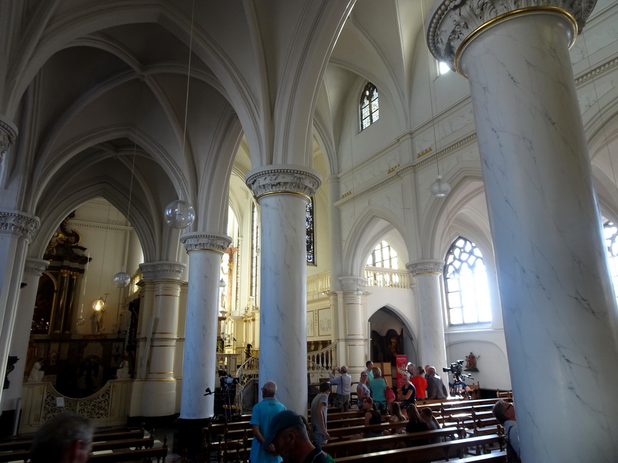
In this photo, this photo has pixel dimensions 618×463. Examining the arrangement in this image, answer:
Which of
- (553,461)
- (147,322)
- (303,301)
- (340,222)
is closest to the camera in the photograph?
(553,461)

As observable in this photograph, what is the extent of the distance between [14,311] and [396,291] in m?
13.8

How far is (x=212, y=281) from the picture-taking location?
1019cm

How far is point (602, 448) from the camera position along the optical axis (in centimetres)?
259

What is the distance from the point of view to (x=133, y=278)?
73.5 feet

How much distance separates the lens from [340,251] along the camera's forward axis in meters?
16.8

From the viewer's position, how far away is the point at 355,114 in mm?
17281

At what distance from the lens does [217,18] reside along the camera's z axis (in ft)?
26.3

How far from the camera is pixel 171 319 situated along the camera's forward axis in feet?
47.5

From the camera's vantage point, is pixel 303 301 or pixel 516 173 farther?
pixel 303 301

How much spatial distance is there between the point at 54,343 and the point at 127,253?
5.41 m

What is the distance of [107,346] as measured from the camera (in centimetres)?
2155

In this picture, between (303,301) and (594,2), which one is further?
(303,301)

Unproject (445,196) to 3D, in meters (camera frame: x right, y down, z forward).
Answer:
(3.81, -0.98, 12.80)

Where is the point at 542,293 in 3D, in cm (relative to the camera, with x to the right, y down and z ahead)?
(150, 40, 295)

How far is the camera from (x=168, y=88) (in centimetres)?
1055

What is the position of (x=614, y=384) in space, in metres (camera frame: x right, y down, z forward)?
(1.80, 0.91, 2.71)

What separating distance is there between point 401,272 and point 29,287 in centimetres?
1421

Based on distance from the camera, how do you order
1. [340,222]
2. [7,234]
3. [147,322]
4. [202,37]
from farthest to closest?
[340,222], [147,322], [7,234], [202,37]

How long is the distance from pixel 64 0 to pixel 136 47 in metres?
2.80

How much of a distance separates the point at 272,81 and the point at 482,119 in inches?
189

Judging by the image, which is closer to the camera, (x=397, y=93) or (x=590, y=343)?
(x=590, y=343)

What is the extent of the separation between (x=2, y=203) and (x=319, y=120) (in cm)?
1078
